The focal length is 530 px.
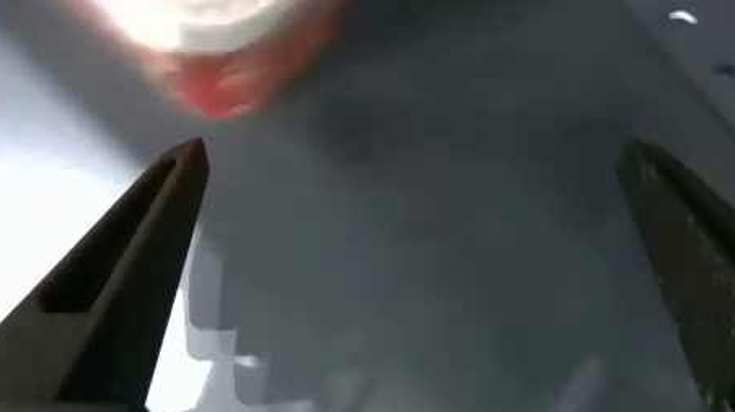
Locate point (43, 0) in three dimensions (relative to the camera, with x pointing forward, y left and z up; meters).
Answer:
(0.149, 0.092, 0.059)

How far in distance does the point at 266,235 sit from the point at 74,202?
0.05 meters

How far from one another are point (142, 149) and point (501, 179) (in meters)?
0.11

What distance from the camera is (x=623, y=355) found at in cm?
17.1

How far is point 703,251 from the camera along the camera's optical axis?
0.303 feet

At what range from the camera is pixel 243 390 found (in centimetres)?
14.6

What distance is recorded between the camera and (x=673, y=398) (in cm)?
17.5

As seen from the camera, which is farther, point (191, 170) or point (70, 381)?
point (191, 170)

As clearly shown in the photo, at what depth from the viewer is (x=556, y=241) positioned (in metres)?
0.17

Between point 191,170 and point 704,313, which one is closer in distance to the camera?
point 704,313

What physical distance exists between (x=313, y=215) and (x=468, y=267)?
49mm

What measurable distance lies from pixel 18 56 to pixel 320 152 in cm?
8.8

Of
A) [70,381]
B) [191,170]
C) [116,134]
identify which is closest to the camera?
[70,381]

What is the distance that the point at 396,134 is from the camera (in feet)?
0.56

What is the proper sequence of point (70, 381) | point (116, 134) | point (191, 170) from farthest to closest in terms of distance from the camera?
1. point (116, 134)
2. point (191, 170)
3. point (70, 381)

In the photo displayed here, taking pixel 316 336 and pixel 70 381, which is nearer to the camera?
pixel 70 381

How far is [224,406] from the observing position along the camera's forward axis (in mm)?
144

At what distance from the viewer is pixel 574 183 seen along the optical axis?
0.582ft

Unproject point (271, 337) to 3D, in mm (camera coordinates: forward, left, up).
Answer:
(149, 26, -36)

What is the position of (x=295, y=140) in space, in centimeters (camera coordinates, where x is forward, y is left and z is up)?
(16.4, 2.2, 2.0)

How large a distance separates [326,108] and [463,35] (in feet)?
0.18

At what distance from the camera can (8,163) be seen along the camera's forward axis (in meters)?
0.14

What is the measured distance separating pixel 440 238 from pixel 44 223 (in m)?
0.11
